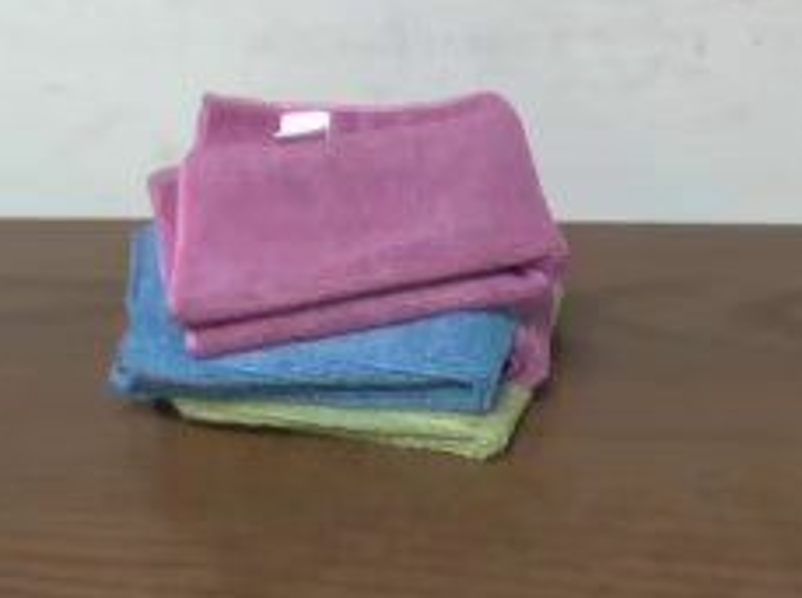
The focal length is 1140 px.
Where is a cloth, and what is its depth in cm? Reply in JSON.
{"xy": [372, 225], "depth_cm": 41.6}
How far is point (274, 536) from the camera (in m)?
0.399
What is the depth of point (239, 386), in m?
0.432
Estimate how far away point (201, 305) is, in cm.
40.6
